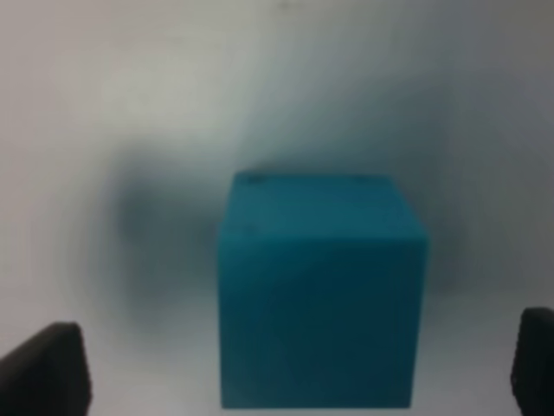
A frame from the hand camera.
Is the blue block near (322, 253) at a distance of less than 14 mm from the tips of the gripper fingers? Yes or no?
No.

